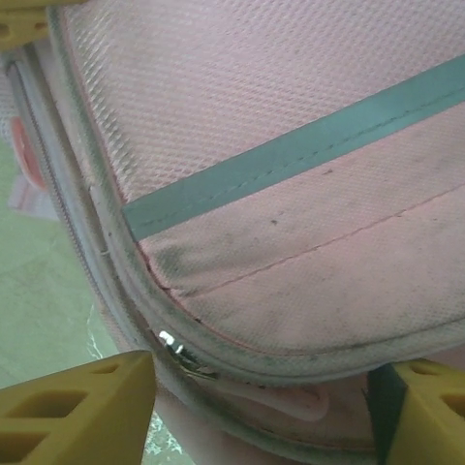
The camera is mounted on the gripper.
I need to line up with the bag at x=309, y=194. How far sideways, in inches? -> That's 0.4 inches right.
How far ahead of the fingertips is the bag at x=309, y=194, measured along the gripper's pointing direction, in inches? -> 0.5 inches.
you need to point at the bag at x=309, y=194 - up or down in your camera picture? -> Direction: up.
